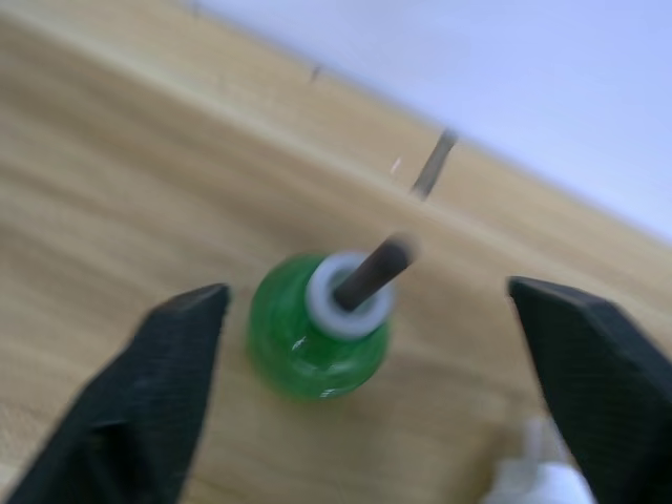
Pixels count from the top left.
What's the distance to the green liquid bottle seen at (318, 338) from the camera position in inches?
4.0
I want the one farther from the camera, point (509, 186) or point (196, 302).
point (509, 186)
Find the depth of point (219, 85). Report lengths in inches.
7.0
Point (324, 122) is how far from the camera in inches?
7.5
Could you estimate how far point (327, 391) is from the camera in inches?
4.4
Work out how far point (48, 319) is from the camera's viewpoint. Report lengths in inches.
4.8
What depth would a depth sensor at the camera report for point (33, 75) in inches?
6.0
